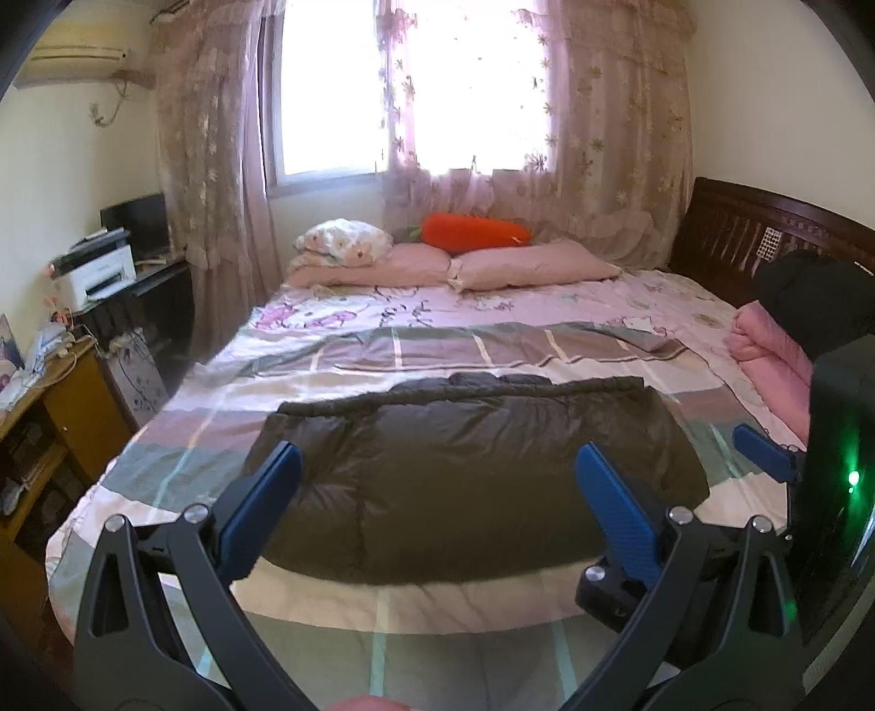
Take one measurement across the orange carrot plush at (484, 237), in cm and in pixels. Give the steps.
Real size ≈ 44.6 cm
Endpoints: (420, 230), (529, 243)
Size in pixels = √((529 − 420)² + (243 − 230)²) = 110 px
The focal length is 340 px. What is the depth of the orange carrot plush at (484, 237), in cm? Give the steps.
Distance from the camera = focal length × real size ÷ size in pixels = 340 × 44.6 ÷ 110 = 137.9 cm
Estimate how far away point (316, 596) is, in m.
0.257
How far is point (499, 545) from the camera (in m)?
0.264
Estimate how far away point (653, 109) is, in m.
0.985
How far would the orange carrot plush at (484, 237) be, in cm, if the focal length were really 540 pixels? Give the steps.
Distance from the camera = focal length × real size ÷ size in pixels = 540 × 44.6 ÷ 110 = 218.9 cm
